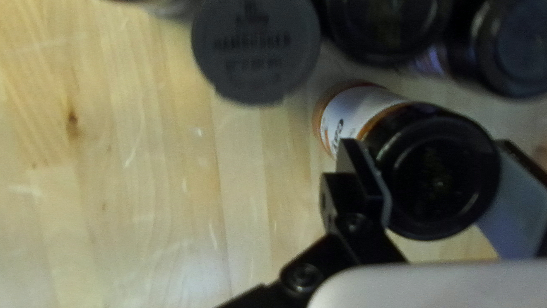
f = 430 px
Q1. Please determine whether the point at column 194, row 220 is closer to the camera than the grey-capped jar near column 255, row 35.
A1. no

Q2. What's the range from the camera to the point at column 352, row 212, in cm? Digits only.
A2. 13.0

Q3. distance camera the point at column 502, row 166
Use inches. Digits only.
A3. 5.8

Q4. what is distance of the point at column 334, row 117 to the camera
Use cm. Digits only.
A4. 20.8

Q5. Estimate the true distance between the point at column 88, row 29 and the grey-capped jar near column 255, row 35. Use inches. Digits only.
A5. 5.6

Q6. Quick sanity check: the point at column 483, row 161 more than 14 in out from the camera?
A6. no

